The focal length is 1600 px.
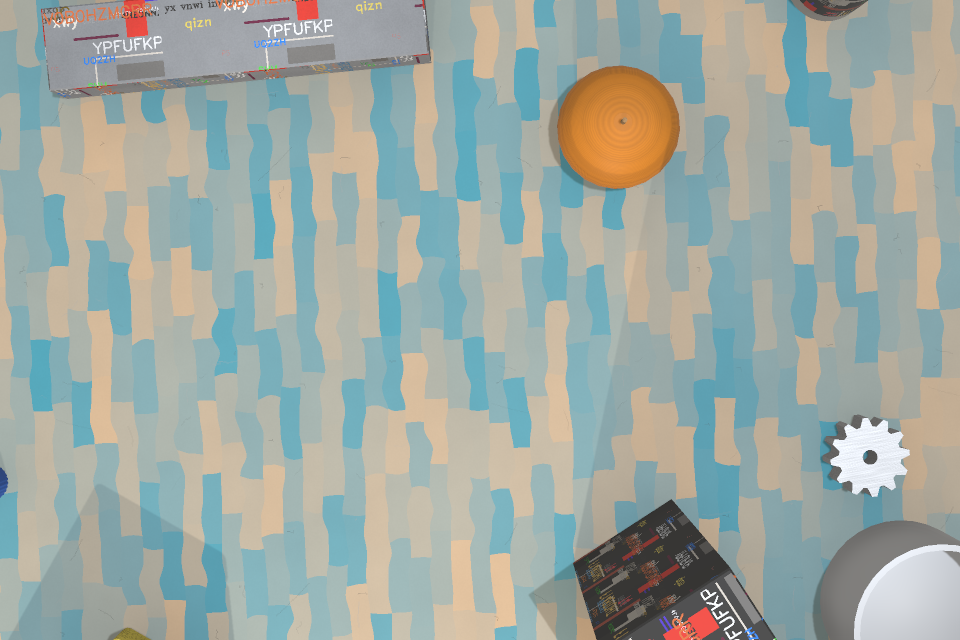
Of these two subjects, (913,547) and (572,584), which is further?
(572,584)

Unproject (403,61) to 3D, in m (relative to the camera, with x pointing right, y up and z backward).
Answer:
(-0.040, 0.134, -0.827)

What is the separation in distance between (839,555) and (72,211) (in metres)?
0.443

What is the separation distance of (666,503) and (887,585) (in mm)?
124

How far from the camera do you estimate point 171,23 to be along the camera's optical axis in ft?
2.648

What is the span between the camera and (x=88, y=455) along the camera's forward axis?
2.786 ft

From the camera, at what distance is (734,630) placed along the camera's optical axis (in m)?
0.644

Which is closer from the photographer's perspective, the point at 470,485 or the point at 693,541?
the point at 693,541

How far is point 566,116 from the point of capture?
0.802 m

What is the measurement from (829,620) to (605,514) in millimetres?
127

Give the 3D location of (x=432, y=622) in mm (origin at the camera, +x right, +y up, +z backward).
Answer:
(-25, -161, -851)

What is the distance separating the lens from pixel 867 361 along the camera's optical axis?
846 millimetres

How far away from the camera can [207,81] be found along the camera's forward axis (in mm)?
830

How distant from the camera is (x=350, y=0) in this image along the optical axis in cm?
80.7

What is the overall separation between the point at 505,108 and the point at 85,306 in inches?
9.67

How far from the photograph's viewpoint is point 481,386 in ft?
2.781

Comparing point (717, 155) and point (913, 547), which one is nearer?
point (913, 547)
